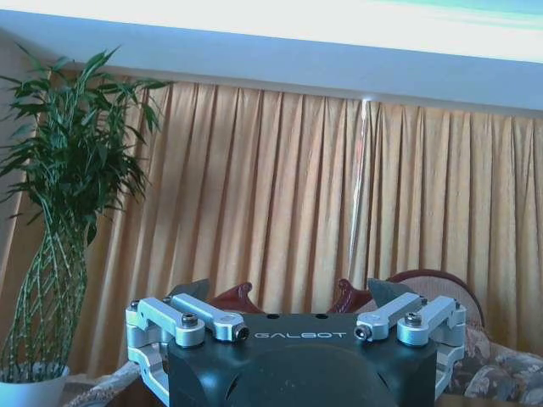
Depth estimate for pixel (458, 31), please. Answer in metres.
1.838
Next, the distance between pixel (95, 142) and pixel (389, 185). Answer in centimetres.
201.8
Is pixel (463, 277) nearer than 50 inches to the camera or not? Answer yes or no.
no
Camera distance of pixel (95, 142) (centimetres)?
170.9
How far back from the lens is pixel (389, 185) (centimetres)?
258.4
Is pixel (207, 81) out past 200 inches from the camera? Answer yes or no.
no
